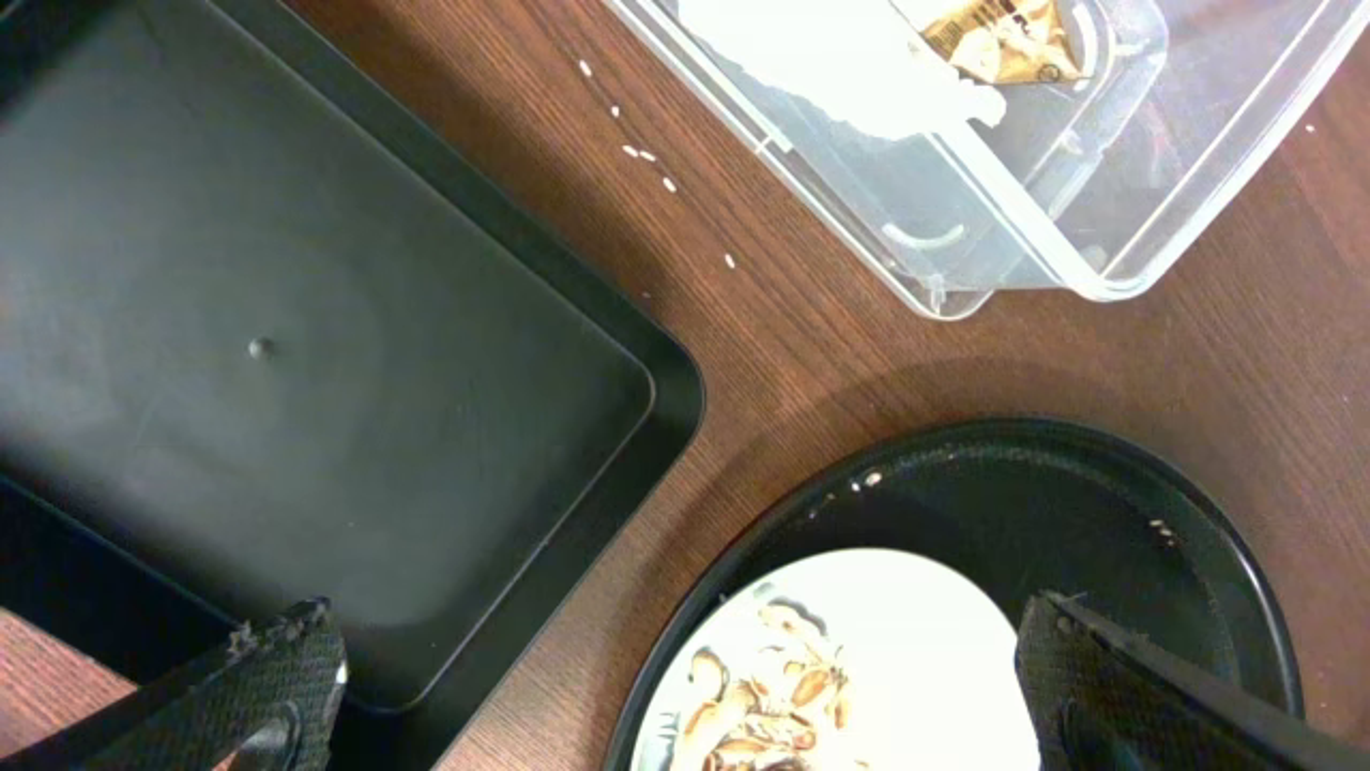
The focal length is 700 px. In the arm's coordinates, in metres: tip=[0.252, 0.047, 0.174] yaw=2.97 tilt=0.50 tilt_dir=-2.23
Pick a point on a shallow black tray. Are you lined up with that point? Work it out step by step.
Shallow black tray: at (397, 459)
Spot straight below the gripper: (567, 464)
Error right in the image ≈ -0.062 m
Error up in the image ≈ 0.003 m
Image right, in the arm's axes = (cos(yaw), sin(yaw)) = (cos(2.97), sin(2.97)) = (-0.985, 0.171)
Image up, in the arm's axes = (-sin(yaw), cos(yaw)) = (-0.171, -0.985)
Move = error right × image right + error up × image up = -0.062 × (-0.985, 0.171) + 0.003 × (-0.171, -0.985) = (0.061, -0.014) m
Target = tip + move = (0.252, 0.047) + (0.061, -0.014) = (0.313, 0.033) m
Length of the move = √(0.061² + (-0.014)²) = 0.063 m
Lined up (within 0.02 m)? 0.063 ≥ 0.02, so no
